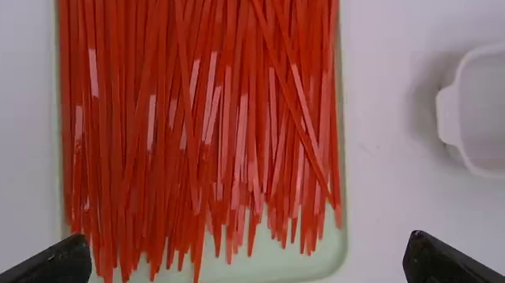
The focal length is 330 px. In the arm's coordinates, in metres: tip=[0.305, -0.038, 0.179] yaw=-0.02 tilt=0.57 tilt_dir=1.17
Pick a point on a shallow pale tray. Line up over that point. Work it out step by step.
Shallow pale tray: at (274, 266)
Where the gripper would land: (194, 187)
Error right in the image ~ 0.080 m
Error up in the image ~ -0.081 m
Image right, in the arm's axes = (cos(yaw), sin(yaw)) = (cos(-0.02), sin(-0.02)) = (1.000, -0.020)
Image up, in the arm's axes = (-sin(yaw), cos(yaw)) = (0.020, 1.000)
Move = error right * image right + error up * image up = 0.080 * (1.000, -0.020) + (-0.081) * (0.020, 1.000) = (0.078, -0.083) m
Target = tip + move = (0.305, -0.038) + (0.078, -0.083) = (0.383, -0.121) m
Length of the move = sqrt(0.078**2 + (-0.083)**2) = 0.114 m
Lined up already (within 0.02 m)? 0.114 >= 0.02, so no
